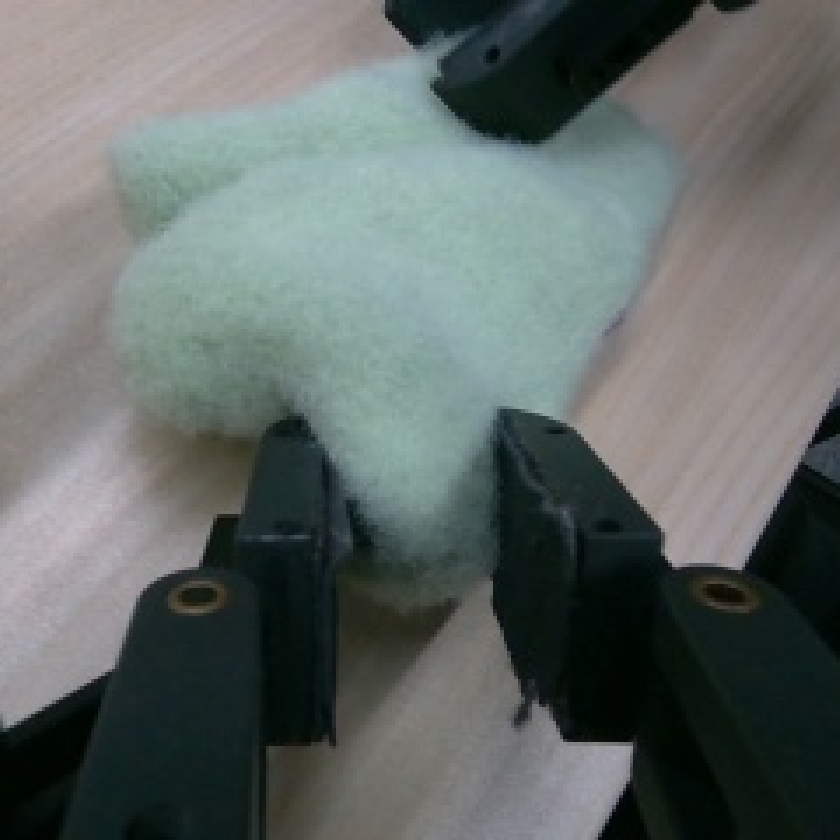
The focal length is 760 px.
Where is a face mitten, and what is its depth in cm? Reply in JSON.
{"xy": [386, 271], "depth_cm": 10.6}
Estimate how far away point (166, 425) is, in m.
0.116
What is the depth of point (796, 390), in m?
0.143
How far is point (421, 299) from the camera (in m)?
0.096
